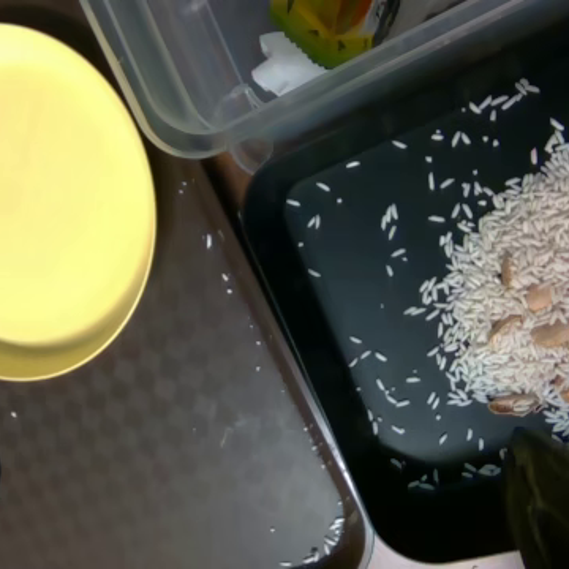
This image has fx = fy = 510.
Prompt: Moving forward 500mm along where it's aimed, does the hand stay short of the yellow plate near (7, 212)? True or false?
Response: False.

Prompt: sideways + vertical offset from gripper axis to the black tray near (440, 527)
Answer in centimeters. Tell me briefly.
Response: It's 9.5cm right and 13.9cm down.

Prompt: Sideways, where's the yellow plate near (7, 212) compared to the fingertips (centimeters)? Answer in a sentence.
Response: Taken left-right from the claw, the yellow plate near (7, 212) is located 13.4cm left.

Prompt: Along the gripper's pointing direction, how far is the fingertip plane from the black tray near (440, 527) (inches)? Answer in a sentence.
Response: The black tray near (440, 527) lies ahead of the gripper tips, along the gripper axis, by 4.1in.

